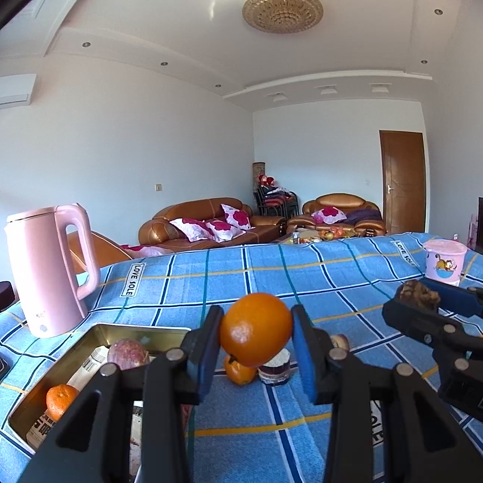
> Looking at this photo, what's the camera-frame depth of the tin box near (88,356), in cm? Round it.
21
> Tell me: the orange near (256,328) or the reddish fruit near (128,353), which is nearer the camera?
orange
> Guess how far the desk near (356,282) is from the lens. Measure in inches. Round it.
16
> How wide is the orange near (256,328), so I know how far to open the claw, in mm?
36
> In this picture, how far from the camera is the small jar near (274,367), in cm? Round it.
19
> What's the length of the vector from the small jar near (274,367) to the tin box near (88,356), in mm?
232
